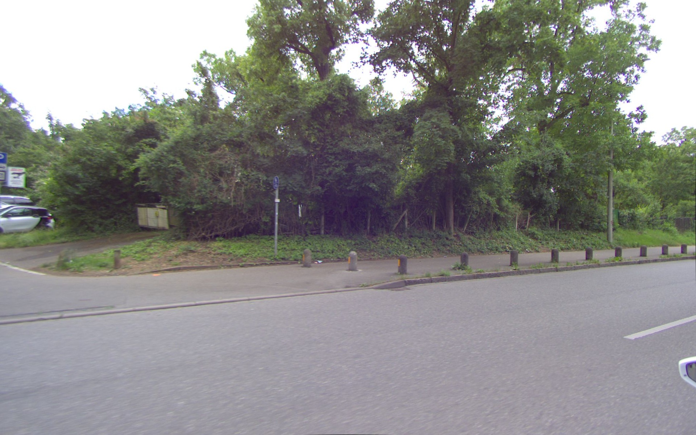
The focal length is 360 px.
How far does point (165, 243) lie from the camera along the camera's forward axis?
12.1m

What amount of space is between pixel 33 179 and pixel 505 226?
31.7m

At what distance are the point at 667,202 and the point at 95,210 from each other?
4848cm

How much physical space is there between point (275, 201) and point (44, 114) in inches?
1074

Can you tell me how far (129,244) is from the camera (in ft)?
39.1

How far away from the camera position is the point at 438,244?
15944 mm

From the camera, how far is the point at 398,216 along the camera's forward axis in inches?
665

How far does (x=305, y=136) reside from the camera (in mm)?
13661

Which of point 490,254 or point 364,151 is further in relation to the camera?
point 490,254

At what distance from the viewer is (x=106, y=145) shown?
14.9m

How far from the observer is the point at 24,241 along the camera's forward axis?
14.0 meters

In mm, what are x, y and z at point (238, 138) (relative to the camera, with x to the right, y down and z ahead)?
(-4151, -2908, 13209)

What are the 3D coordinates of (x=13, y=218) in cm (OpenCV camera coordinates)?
(-1632, -9, 1730)

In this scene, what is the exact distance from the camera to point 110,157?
1535cm

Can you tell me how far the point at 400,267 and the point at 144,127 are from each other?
13.2 m

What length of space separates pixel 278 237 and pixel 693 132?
2686 inches

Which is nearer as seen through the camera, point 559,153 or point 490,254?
point 490,254

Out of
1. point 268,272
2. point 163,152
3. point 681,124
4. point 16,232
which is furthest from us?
point 681,124

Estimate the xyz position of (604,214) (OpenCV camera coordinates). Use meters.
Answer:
(16.42, -0.35, 23.07)

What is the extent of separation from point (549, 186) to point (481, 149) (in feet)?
28.2

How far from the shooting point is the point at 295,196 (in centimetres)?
1529

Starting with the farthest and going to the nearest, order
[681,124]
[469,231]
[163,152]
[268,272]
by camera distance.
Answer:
1. [681,124]
2. [469,231]
3. [163,152]
4. [268,272]

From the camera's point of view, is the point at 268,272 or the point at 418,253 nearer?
the point at 268,272
